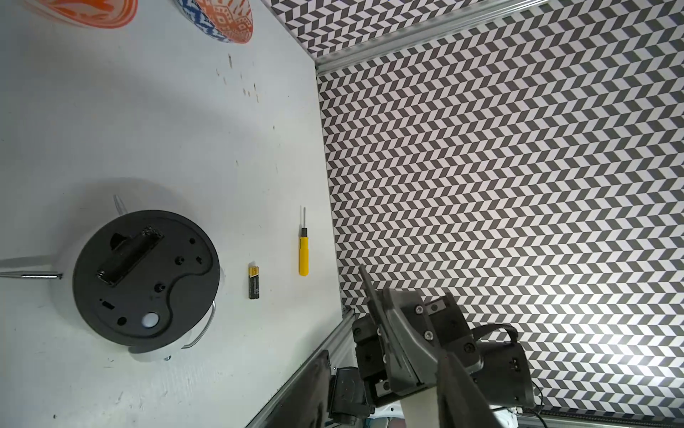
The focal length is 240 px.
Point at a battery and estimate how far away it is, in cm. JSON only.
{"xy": [253, 283], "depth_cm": 41.3}
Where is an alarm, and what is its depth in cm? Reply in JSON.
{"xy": [148, 281], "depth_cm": 22.8}
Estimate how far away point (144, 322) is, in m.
0.223
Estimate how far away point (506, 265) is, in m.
0.653
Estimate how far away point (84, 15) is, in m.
0.214
